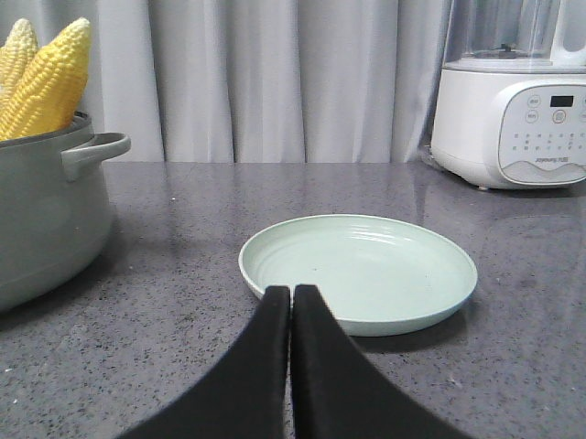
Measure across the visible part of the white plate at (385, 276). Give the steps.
Physical size ≈ 18.6 cm
Edge pixels: (240, 269), (476, 281)
Size in pixels = √((476 − 240)² + (281 − 269)²) = 236 px
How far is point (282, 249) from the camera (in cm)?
43.8
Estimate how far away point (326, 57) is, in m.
0.770
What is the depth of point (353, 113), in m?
0.797
